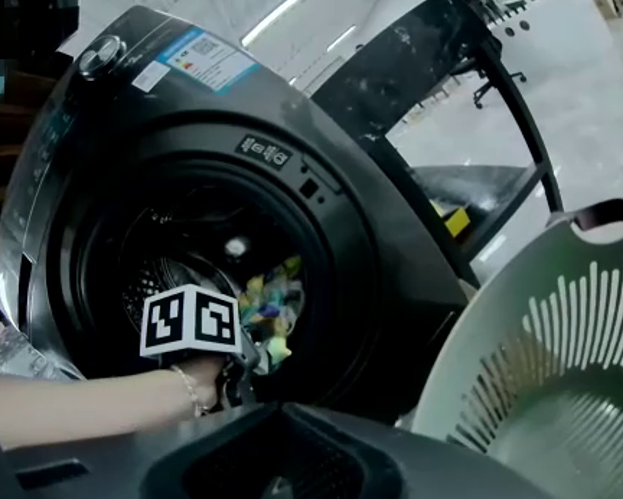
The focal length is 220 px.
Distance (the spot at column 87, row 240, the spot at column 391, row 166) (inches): 20.5
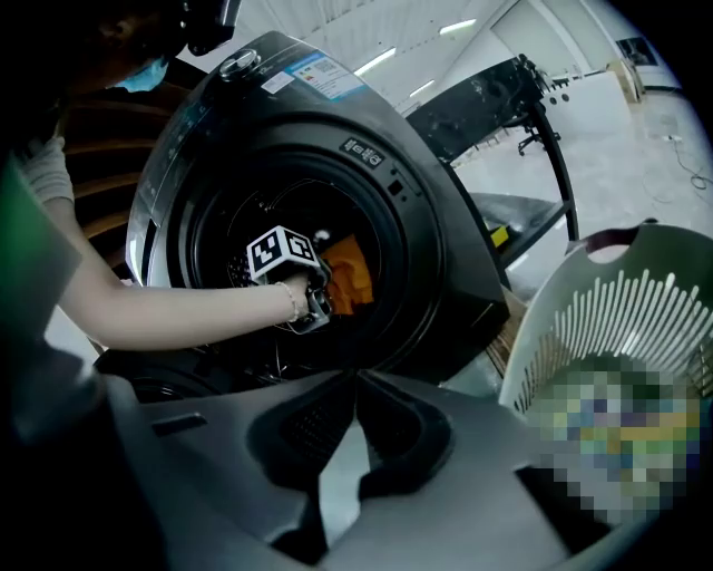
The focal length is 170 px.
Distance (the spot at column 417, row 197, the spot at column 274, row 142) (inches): 8.4
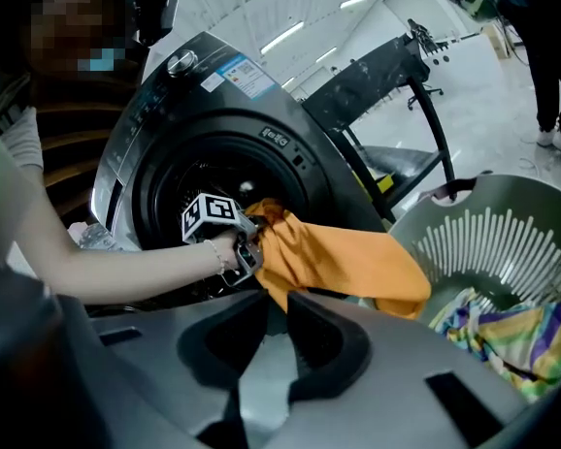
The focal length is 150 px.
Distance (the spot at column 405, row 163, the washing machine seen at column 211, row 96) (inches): 32.9
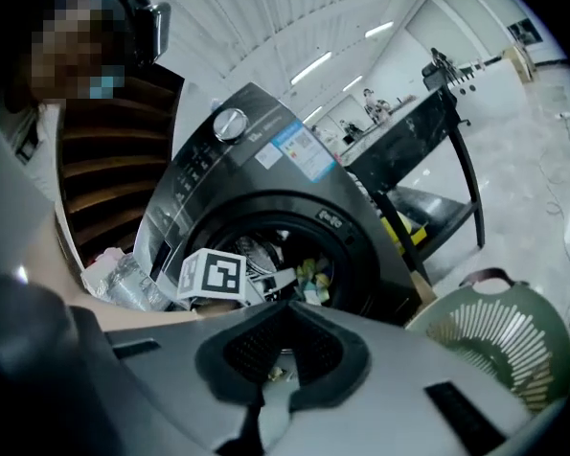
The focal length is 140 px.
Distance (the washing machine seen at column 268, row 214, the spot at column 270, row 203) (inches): 0.9
